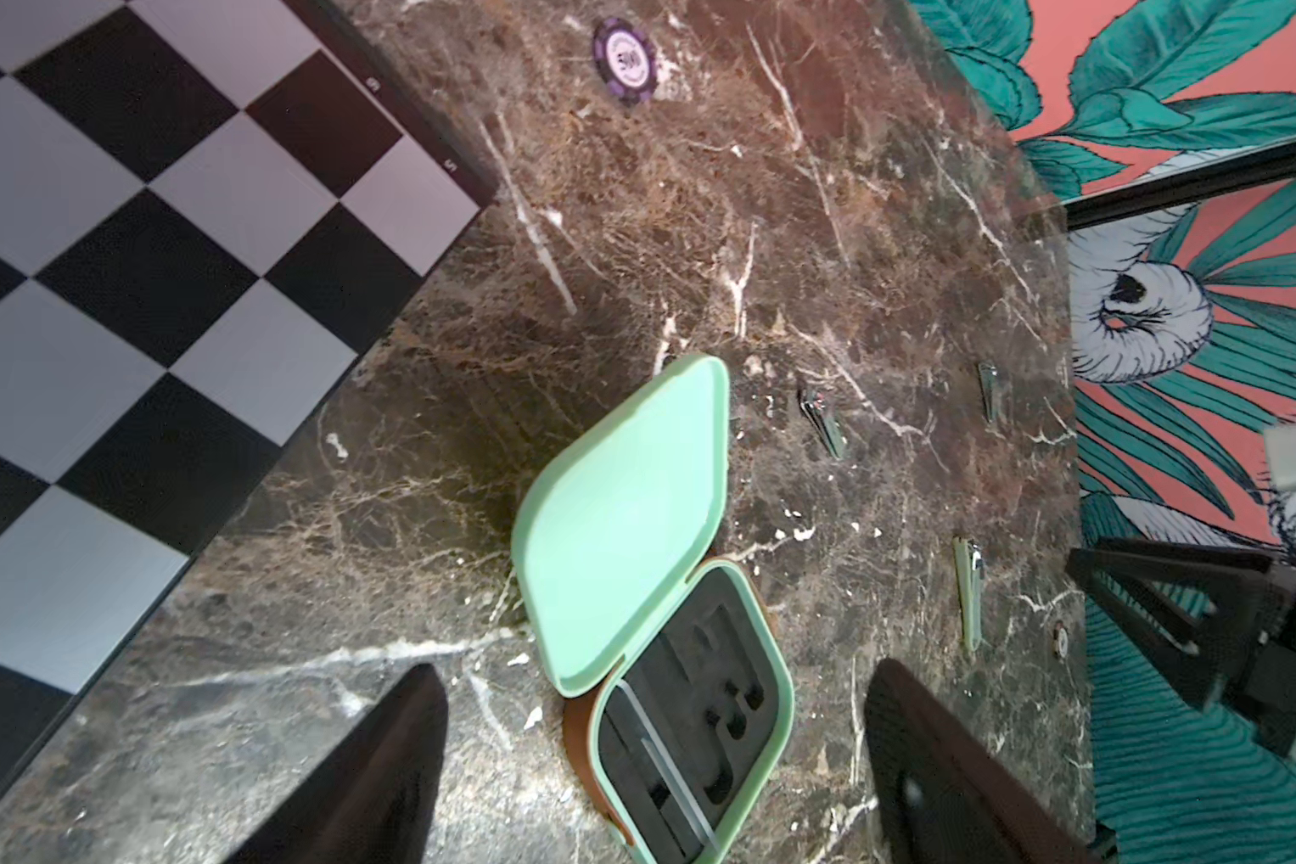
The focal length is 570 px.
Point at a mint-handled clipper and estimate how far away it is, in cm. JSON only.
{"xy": [968, 557], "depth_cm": 47.1}
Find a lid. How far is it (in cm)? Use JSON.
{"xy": [618, 521], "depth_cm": 20.0}
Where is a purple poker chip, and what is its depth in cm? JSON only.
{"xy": [624, 54], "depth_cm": 29.0}
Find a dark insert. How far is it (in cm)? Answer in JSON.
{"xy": [703, 673], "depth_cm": 26.9}
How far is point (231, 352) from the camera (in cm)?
15.3
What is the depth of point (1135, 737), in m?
0.657
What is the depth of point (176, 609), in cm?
16.2
